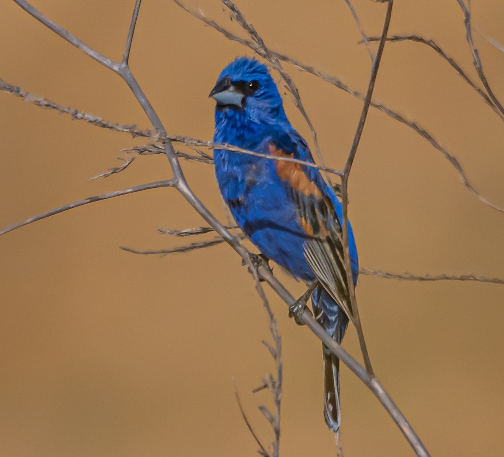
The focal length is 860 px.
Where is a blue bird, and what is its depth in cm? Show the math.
Position in the image: (284, 200)
Opposite edges: (231, 62), (337, 429)
Span in the image = √((337 − 231)² + (429 − 62)²) = 382 px
True span ≈ 14.5 cm
Depth = focal length × true span ÷ span in the image = 860 × 14.5 ÷ 382 = 32.6 cm
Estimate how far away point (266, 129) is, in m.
0.334
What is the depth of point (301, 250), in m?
0.322
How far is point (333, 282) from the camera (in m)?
0.301
